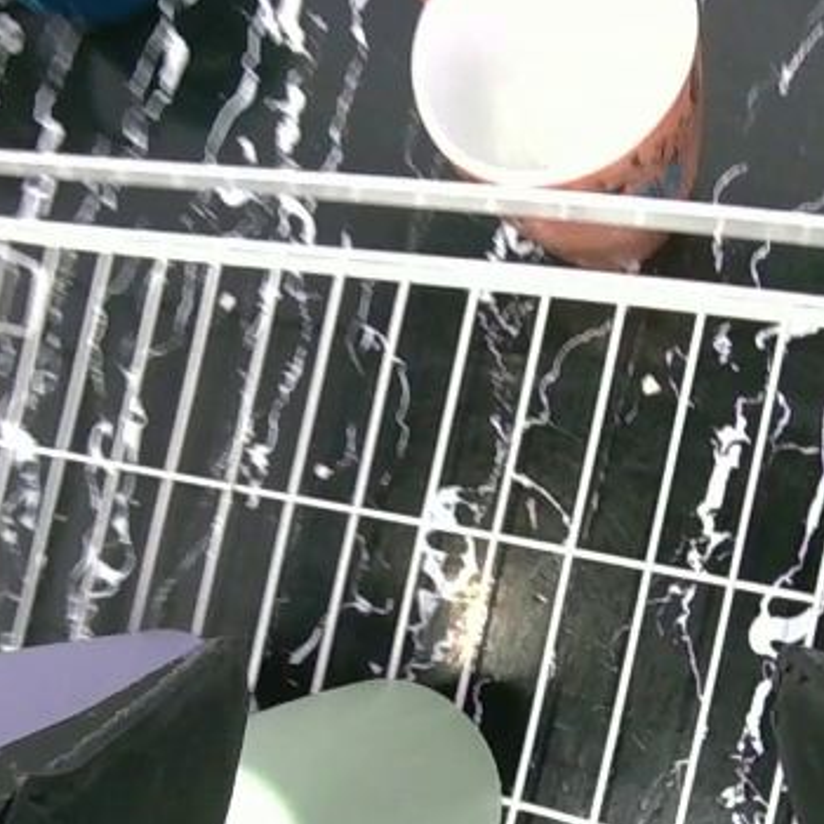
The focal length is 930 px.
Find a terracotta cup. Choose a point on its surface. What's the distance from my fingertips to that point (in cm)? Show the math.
Where the fingertips would meet: at (504, 672), depth ≈ 14.9 cm
Terracotta cup: at (549, 81), depth ≈ 28.3 cm
Forward = object depth − fingertip depth = 28.3 − 14.9 = 13.4 cm
Right of the fingertips ≈ 1.2 cm
Down from the fingertips ≈ -16.5 cm
Total distance = √(forward² + right² + down²) = √(13.4² + 1.2² + (-16.5)²) = 21.3 cm
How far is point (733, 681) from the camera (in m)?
0.33
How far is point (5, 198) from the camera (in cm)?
43.6
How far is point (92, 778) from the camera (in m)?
0.10
